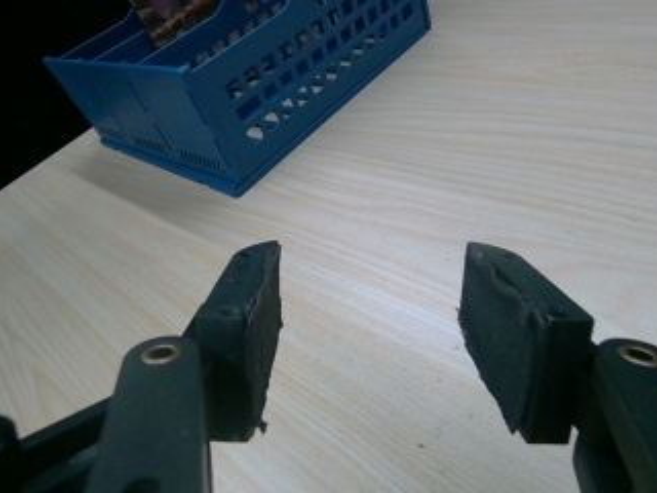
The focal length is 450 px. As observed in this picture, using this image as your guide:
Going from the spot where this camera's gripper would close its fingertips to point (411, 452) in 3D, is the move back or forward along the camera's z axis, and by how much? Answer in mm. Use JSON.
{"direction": "forward", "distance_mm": 56}

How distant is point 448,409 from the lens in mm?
175

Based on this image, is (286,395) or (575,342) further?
(286,395)

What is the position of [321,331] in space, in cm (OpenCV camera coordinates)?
(-0.3, 4.2, 22.0)

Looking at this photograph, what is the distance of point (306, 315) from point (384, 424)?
0.233 feet

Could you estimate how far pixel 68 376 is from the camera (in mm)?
249

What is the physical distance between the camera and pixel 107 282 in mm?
300

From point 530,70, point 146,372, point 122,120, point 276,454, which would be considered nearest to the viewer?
point 146,372

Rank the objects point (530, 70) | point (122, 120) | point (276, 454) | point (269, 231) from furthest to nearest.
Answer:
point (122, 120), point (530, 70), point (269, 231), point (276, 454)

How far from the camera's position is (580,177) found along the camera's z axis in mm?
239

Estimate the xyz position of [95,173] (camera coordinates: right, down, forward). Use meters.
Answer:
(-0.223, -0.070, 0.428)

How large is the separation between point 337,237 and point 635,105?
0.197 m

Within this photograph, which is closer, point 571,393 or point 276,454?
point 571,393

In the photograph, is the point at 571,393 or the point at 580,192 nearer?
the point at 571,393

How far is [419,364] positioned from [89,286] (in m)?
0.231

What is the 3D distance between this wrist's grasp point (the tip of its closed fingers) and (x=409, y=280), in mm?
118

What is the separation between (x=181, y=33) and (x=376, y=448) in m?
0.436

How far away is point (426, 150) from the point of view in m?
0.297

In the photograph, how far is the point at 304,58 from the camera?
331 mm

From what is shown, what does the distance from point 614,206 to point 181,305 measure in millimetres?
239

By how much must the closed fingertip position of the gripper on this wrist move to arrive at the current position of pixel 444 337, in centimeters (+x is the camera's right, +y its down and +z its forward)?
(4.2, 3.4, 8.5)

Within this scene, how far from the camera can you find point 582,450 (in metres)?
0.069

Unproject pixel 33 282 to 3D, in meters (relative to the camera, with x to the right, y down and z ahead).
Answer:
(-0.216, 0.026, 0.327)

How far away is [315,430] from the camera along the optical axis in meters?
0.185

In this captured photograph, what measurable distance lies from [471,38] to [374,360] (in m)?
0.324

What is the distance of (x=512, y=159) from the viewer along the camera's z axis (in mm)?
266

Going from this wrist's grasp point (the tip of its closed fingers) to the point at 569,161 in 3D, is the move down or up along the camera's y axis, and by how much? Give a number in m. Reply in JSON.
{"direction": "up", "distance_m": 0.055}
